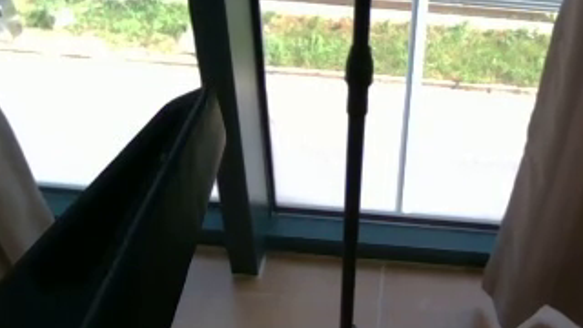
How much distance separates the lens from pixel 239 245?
1468mm

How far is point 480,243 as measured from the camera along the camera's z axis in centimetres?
147.2

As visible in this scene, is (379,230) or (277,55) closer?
(277,55)

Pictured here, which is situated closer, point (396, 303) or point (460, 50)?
point (460, 50)

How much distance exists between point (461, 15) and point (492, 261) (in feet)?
1.802

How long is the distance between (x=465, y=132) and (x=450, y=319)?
0.446m

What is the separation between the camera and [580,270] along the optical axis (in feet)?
3.981

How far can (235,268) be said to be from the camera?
1.528 m

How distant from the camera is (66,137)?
154.7 centimetres

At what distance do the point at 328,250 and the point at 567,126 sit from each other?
752 millimetres

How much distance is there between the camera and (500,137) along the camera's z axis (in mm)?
1313

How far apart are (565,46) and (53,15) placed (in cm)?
101.6

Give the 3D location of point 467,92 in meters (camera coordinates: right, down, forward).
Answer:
(0.381, -0.156, 1.251)

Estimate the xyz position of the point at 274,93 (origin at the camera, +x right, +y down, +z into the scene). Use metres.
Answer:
(-0.033, -0.159, 1.370)

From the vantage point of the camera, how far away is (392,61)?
1239 mm

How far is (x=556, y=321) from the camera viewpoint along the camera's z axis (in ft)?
4.459

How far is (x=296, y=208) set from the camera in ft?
5.224

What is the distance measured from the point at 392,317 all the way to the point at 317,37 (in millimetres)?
670

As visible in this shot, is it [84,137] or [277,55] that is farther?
[84,137]

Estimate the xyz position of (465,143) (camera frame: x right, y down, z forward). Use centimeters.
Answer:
(40.5, -4.8, 134.6)

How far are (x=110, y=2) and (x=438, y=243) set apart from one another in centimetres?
92.1
